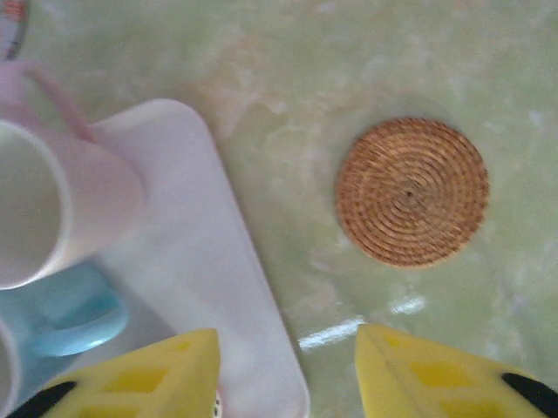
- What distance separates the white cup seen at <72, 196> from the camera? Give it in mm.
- 156 mm, roughly.
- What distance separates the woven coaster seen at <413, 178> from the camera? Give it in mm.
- 241 mm, roughly.
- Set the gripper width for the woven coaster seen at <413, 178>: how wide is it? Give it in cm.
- I'd estimate 10.6 cm.
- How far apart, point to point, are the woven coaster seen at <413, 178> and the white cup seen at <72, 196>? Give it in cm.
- Best guess: 20.9 cm.
